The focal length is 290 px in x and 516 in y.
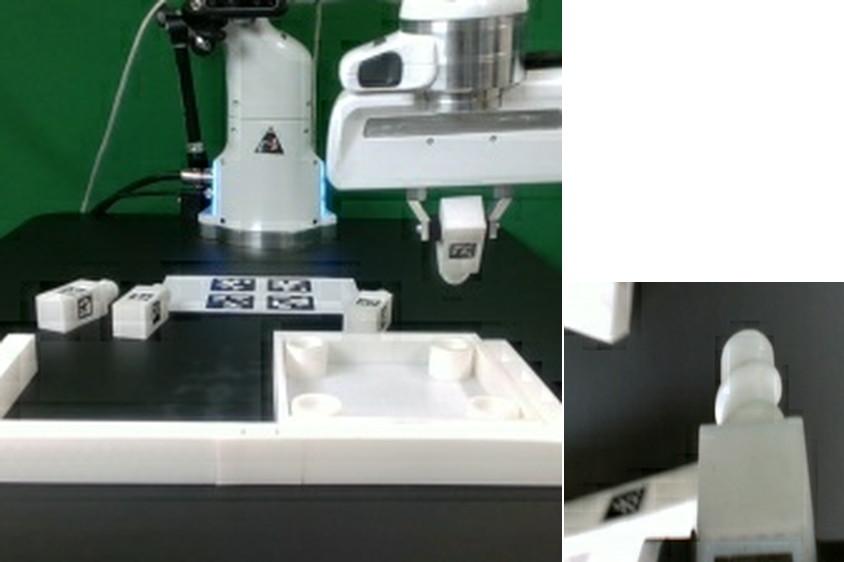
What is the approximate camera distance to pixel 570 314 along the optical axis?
0.480ft

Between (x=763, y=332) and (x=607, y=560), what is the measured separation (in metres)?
0.128

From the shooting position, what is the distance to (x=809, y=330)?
0.568 feet

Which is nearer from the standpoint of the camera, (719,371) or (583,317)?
(583,317)

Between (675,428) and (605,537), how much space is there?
0.052 m

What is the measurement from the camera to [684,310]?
17.3cm

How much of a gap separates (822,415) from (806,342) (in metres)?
0.029

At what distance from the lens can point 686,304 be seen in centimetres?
17.3

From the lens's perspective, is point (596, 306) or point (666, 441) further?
point (666, 441)

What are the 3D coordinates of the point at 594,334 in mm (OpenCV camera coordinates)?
(-53, -24, 147)

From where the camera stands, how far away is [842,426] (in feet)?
0.594

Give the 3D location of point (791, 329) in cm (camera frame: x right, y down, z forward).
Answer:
(5.4, -3.2, 17.3)

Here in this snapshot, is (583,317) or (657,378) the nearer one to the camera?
(583,317)

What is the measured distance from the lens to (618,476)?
0.189 metres

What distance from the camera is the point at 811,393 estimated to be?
0.179m

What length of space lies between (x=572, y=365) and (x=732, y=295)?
0.097 meters

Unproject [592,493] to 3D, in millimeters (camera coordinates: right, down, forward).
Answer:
(-69, 25, 191)

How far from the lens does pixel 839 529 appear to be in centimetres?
19.1

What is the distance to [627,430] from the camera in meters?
0.185

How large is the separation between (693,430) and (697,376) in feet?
0.063

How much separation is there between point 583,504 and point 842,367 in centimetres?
16.8
